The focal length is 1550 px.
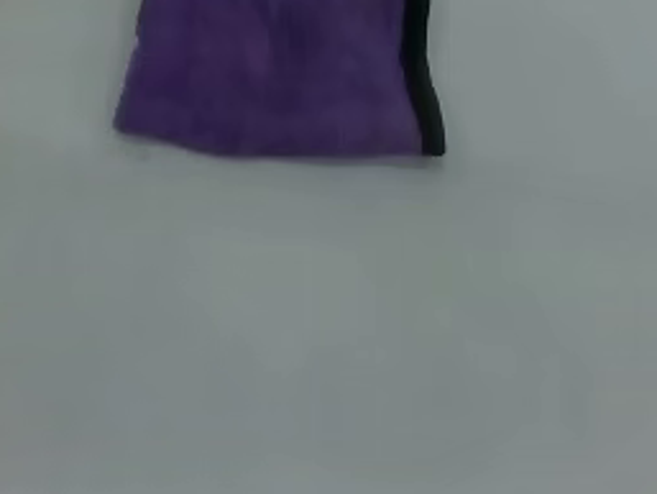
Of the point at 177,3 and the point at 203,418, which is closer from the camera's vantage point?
the point at 203,418

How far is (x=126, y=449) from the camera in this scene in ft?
1.60

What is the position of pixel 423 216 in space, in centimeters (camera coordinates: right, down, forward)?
(3.3, -1.1, 53.7)

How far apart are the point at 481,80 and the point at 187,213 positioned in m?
0.12

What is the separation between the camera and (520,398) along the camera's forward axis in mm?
506

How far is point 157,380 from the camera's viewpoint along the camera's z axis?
1.645 ft

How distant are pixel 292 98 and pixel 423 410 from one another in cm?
12.6

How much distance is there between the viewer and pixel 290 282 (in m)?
0.52

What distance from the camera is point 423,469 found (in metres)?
0.49

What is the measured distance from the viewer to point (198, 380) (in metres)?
0.50

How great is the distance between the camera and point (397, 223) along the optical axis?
53.4 centimetres

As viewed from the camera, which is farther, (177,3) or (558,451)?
(177,3)

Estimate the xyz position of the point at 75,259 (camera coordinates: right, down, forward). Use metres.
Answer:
(-0.085, 0.004, 0.520)

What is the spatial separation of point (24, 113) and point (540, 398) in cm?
20.5

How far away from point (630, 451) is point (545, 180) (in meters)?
0.10

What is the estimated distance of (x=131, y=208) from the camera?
0.53 meters

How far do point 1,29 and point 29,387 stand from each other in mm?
144

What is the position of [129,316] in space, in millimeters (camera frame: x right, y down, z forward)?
(-66, 23, 511)

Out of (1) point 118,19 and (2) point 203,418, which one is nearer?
(2) point 203,418

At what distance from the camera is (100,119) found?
1.800ft

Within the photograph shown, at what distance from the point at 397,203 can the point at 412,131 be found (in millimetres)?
29
